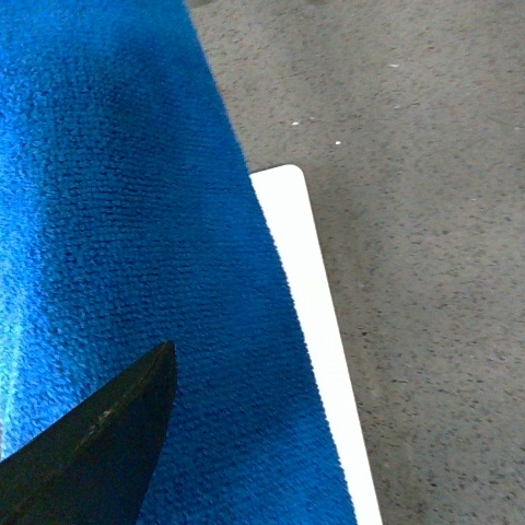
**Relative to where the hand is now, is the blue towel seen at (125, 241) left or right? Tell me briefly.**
My answer: left.

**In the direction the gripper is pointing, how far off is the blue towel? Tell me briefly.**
The blue towel: 3.0 cm.

